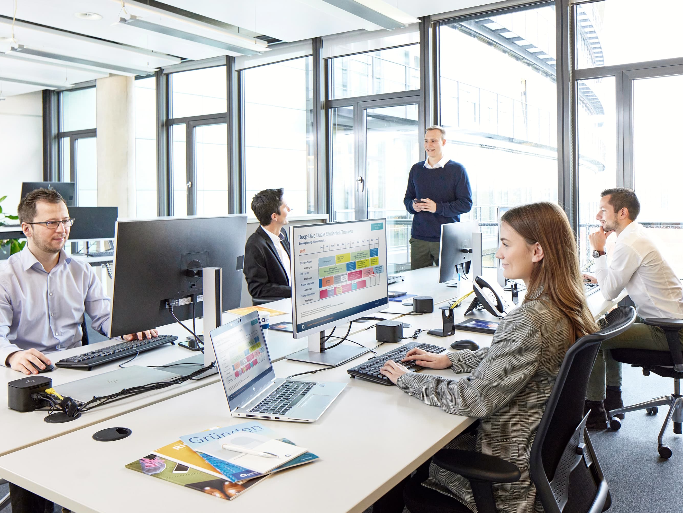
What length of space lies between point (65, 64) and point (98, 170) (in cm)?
158

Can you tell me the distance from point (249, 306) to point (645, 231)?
2.27m

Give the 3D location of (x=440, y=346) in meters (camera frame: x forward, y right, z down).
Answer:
(2.24, 0.37, 0.34)

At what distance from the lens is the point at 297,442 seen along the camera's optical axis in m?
1.38

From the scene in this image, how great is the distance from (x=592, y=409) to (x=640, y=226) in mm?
1028

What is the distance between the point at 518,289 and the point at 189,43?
4.49 meters

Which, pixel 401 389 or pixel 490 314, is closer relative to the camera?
pixel 401 389

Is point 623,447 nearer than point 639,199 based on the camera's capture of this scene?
Yes

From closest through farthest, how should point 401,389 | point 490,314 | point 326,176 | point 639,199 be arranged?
1. point 401,389
2. point 490,314
3. point 639,199
4. point 326,176

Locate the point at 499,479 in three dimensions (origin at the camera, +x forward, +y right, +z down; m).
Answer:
(1.35, 0.36, 0.51)

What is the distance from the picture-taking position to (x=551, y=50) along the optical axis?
185 inches

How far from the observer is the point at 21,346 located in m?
2.34

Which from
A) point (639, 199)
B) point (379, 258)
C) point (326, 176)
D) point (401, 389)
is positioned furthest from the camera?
point (326, 176)

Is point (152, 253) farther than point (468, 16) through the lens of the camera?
No

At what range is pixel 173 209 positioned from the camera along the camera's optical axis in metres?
7.78

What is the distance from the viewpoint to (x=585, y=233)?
15.7 ft

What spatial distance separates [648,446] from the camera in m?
3.02

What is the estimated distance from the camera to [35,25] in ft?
19.1

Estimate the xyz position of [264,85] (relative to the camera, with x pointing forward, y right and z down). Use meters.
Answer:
(6.70, -0.86, -1.91)

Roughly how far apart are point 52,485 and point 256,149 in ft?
19.5

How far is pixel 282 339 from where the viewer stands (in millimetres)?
2385

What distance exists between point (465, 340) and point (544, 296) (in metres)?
0.68

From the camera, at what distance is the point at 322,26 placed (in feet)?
18.6
